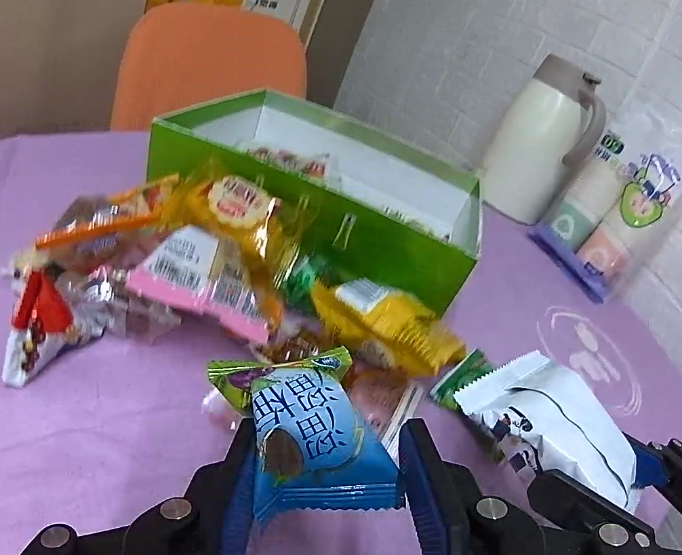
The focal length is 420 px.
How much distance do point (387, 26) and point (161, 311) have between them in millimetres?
1026

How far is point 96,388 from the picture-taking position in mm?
186

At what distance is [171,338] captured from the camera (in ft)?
0.755

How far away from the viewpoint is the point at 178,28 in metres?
0.594

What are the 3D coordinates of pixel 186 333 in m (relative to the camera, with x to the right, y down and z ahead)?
(-0.092, 0.032, 0.237)

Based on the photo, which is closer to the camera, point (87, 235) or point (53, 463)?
point (53, 463)

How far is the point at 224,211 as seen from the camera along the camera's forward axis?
258mm

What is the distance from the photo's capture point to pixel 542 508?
124mm

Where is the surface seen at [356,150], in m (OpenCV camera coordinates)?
(0.019, -0.150, 0.478)

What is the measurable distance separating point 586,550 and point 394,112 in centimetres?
100.5

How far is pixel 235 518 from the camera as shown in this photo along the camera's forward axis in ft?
0.245

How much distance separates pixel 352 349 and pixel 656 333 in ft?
1.690

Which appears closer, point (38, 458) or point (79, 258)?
point (38, 458)

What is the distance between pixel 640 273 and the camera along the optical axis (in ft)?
1.638

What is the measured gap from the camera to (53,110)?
0.611 metres

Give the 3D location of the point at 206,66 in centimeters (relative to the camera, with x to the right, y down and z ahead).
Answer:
(-23.3, -38.0, 64.7)

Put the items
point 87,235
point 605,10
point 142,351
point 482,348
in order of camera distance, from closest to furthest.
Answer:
point 87,235 < point 142,351 < point 482,348 < point 605,10

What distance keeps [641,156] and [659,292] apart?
19.7 cm

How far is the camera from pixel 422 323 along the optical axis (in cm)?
23.7

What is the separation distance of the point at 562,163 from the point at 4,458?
0.672 meters

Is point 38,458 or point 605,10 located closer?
point 38,458

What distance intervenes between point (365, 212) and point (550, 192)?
416 mm

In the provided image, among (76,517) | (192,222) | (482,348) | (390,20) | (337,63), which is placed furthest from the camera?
(337,63)
